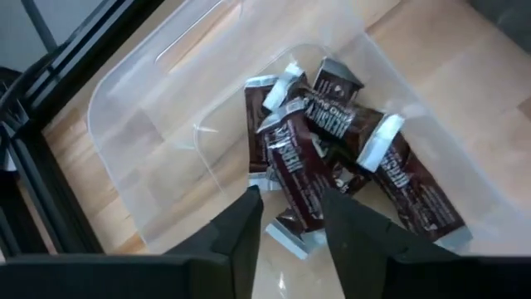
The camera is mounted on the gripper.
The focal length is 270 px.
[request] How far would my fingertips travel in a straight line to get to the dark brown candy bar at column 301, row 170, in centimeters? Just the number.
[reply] 4.6
